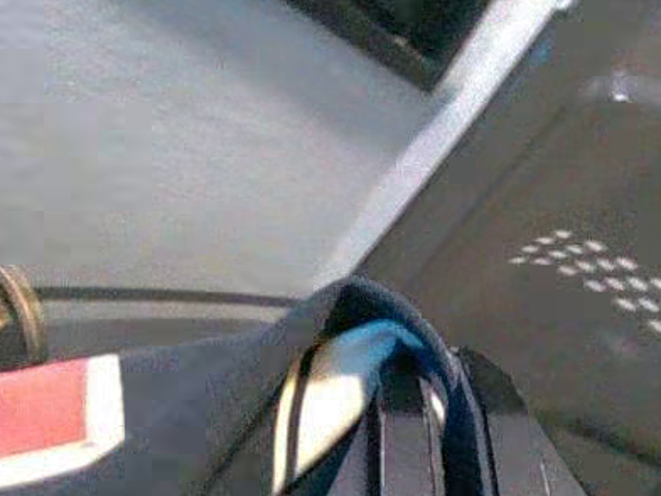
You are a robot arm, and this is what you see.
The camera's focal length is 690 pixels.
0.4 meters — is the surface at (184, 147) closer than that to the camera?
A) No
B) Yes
A
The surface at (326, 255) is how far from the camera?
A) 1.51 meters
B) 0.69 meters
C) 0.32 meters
B
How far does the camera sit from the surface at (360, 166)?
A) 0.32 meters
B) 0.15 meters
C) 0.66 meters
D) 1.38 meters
C
